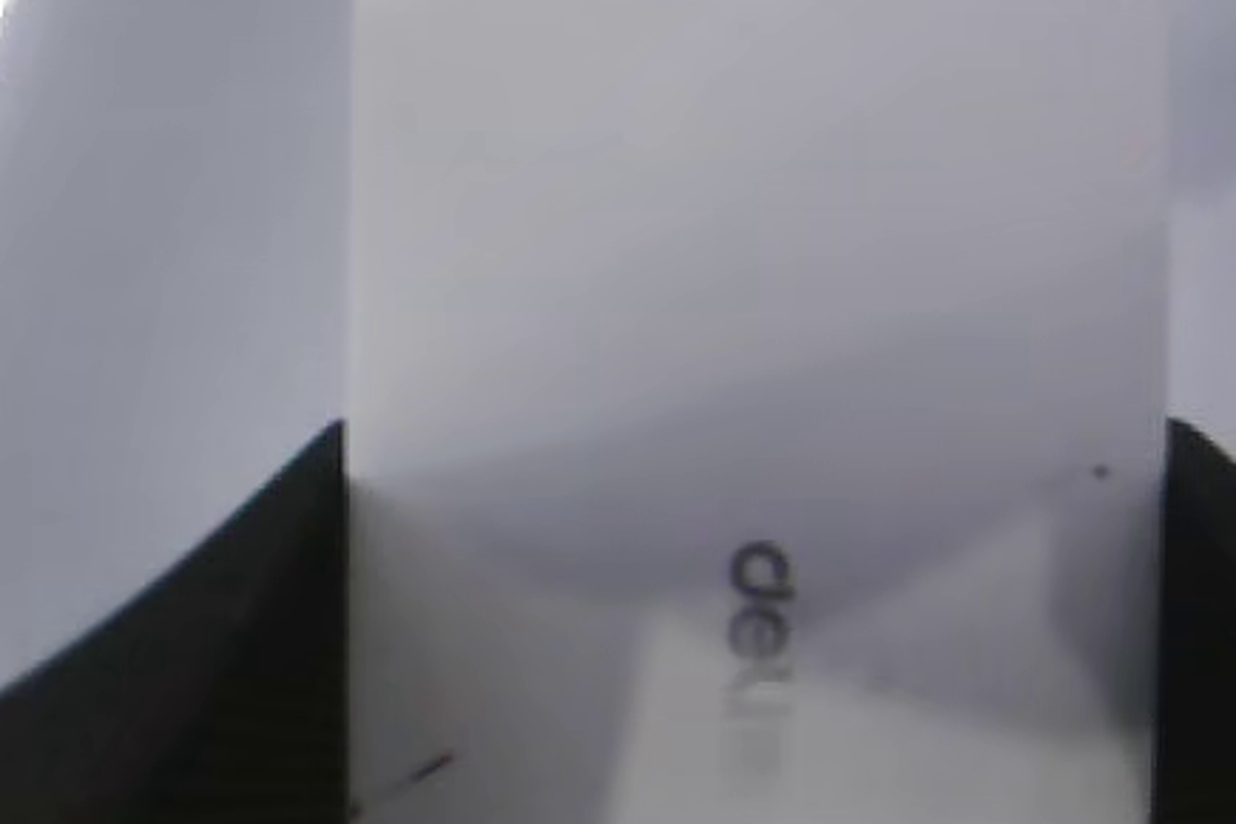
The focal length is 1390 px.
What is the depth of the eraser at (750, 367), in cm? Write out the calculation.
Real span ≈ 6.1 cm
Edge pixels: (350, 367), (1163, 367)
Span in the image = 1163 - 350 = 813 px
Depth = focal length × real span / span in the image = 1390 × 6.1 / 813 = 10.4 cm
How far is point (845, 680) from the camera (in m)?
0.108
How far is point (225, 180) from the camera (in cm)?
25.8
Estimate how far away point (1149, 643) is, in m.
0.105
